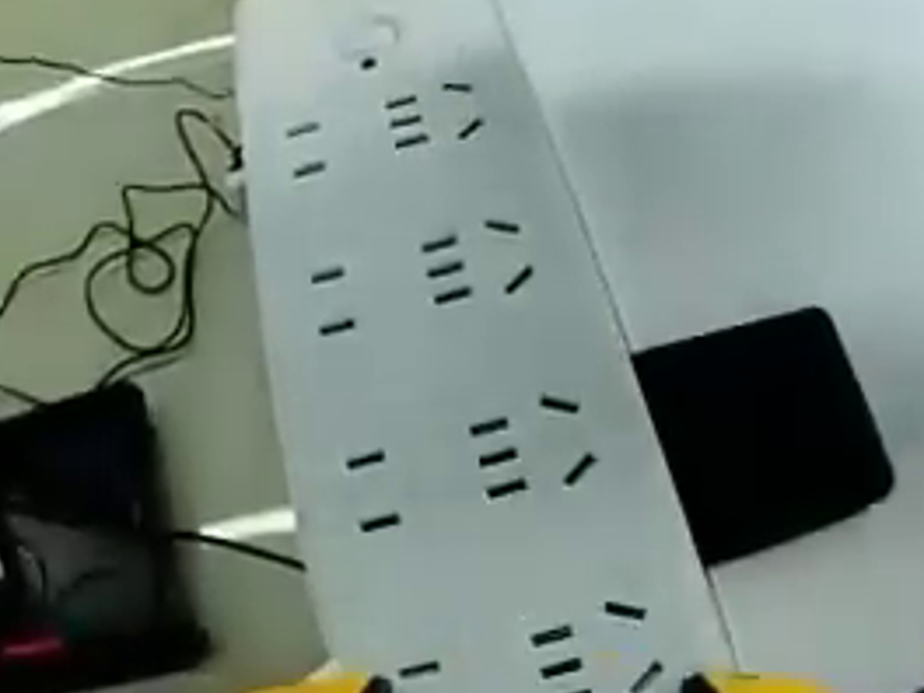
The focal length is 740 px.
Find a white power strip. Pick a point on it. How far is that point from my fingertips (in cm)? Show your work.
Where the fingertips would meet: pixel (510, 623), depth ≈ 12.4 cm
White power strip: pixel (498, 547), depth ≈ 13.5 cm
Forward = object depth - fingertip depth = 13.5 - 12.4 = 1.1 cm
Right of the fingertips ≈ -0.2 cm
Down from the fingertips ≈ -1.1 cm
Total distance = sqrt(forward^2 + right^2 + down^2) = sqrt(1.1^2 + (-0.2)^2 + (-1.1)^2) = 1.6 cm
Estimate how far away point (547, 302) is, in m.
0.154
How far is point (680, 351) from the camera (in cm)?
16.6
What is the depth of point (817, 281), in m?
0.179
